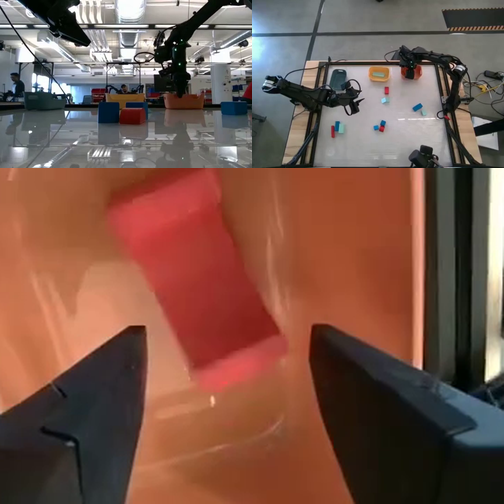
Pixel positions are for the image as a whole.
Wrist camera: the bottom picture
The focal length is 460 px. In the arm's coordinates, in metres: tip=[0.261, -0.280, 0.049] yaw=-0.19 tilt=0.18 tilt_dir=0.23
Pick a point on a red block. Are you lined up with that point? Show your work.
Red block: at (198, 276)
Going straight down, the gripper lands at: (208, 294)
Gap right in the image ~ -0.003 m
Gap up in the image ~ 0.006 m
Image right, in the arm's axes = (cos(yaw), sin(yaw)) = (cos(-0.19), sin(-0.19)) = (0.982, -0.189)
Image up, in the arm's axes = (-sin(yaw), cos(yaw)) = (0.189, 0.982)
Move = gap right * image right + gap up * image up = -0.003 * (0.982, -0.189) + 0.006 * (0.189, 0.982) = (-0.002, 0.006) m
Goal = tip + move = (0.261, -0.280) + (-0.002, 0.006) = (0.259, -0.274) m
Distance to move = sqrt((-0.002)**2 + 0.006**2) = 0.006 m
Lined up (within 0.02 m)? 0.006 < 0.02, so yes
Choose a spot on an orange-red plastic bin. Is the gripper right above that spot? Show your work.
Orange-red plastic bin: at (366, 206)
Going straight down, the gripper lands at: (208, 294)
Gap right in the image ~ 0.037 m
Gap up in the image ~ 0.032 m
Image right, in the arm's axes = (cos(yaw), sin(yaw)) = (cos(-0.19), sin(-0.19)) = (0.982, -0.189)
Image up, in the arm's axes = (-sin(yaw), cos(yaw)) = (0.189, 0.982)
Move = gap right * image right + gap up * image up = 0.037 * (0.982, -0.189) + 0.032 * (0.189, 0.982) = (0.042, 0.024) m
Goal = tip + move = (0.261, -0.280) + (0.042, 0.024) = (0.303, -0.256) m
Distance to move = sqrt(0.042**2 + 0.024**2) = 0.048 m
Lined up (within 0.02 m)? 0.048 >= 0.02, so no
